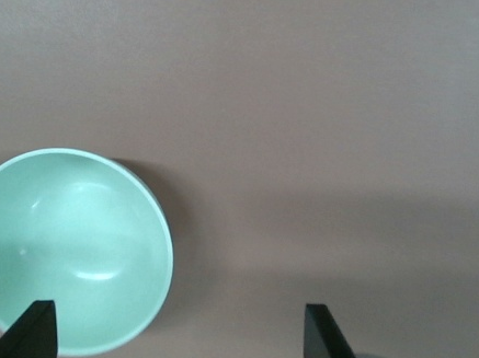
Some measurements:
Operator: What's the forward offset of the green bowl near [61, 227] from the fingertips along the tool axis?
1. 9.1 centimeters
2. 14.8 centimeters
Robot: 2
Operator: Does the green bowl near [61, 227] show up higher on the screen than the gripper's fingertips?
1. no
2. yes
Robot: 2
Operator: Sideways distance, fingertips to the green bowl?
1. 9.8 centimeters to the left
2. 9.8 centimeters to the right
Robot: 1
